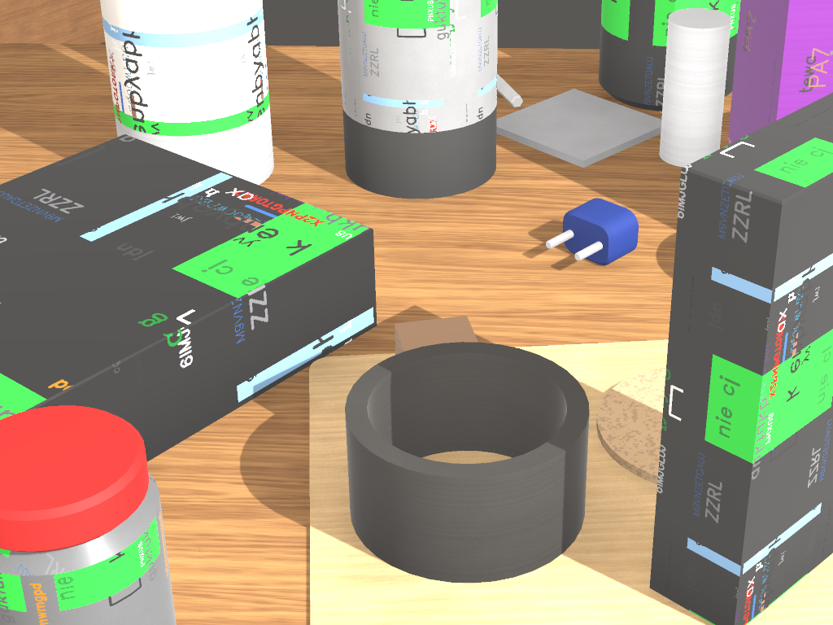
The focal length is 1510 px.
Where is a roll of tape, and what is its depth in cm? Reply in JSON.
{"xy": [467, 500], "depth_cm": 54.1}
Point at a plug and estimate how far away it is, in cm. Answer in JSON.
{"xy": [598, 232], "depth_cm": 76.5}
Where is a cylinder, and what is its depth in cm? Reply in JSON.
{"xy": [694, 85], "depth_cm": 85.0}
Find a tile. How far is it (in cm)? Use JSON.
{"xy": [578, 127], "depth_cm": 91.7}
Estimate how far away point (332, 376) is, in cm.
68.5
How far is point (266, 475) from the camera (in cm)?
62.3
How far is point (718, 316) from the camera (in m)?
0.482
